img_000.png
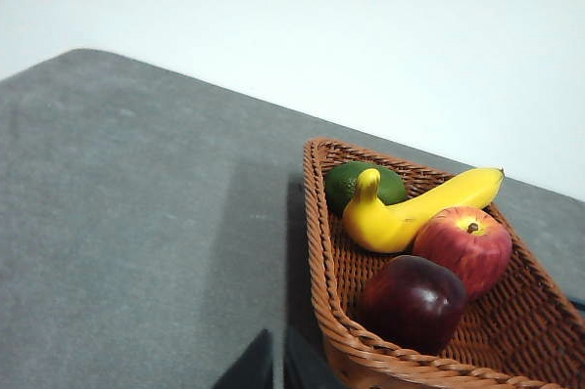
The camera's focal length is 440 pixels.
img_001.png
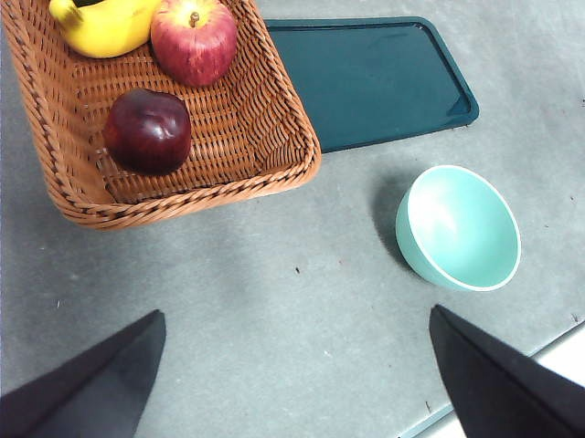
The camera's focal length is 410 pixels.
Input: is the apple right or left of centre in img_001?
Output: left
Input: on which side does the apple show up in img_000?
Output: right
